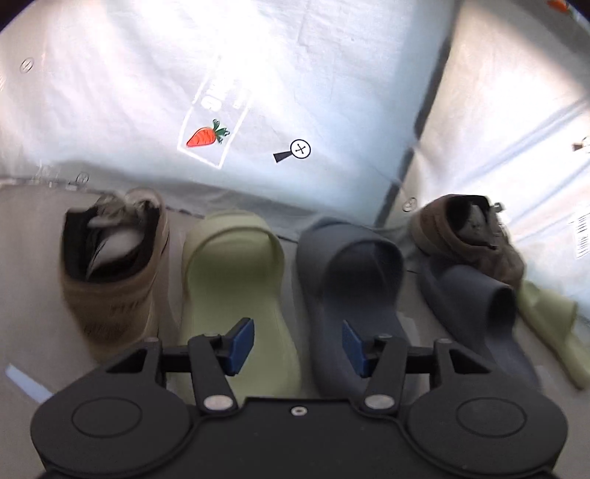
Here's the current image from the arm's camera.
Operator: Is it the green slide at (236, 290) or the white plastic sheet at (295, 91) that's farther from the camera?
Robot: the white plastic sheet
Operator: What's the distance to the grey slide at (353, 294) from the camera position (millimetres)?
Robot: 263 mm
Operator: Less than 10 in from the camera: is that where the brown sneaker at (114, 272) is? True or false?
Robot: true
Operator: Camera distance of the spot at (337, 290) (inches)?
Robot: 10 in
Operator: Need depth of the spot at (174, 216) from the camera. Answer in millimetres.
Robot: 360 mm
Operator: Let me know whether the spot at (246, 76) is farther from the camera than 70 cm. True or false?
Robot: false
